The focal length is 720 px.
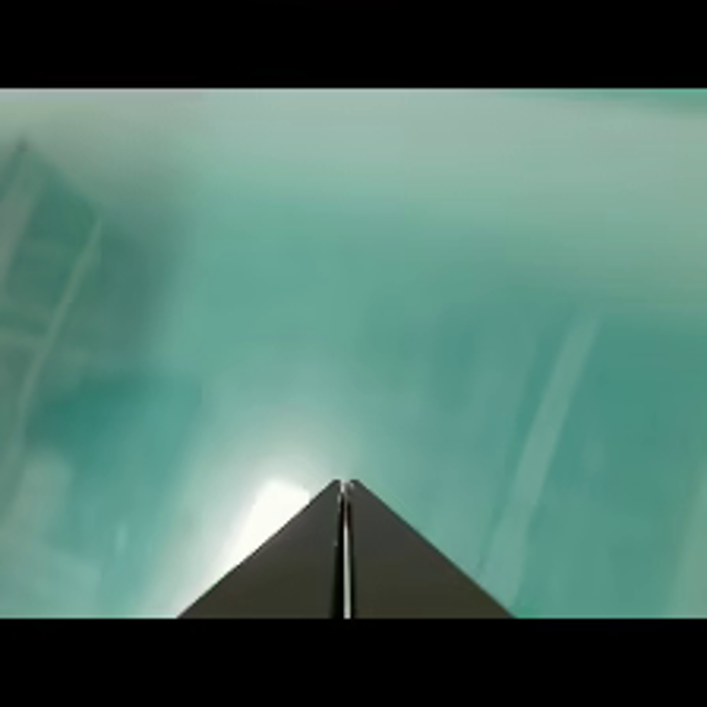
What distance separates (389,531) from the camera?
13.4 centimetres

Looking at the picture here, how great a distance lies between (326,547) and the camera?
0.13 metres

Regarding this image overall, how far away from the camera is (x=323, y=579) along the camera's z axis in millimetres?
122

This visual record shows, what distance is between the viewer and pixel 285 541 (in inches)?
5.15

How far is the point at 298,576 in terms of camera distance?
0.12 meters

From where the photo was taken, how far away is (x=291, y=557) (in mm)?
123

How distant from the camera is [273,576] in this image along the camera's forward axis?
116 millimetres

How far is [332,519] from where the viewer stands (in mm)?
141
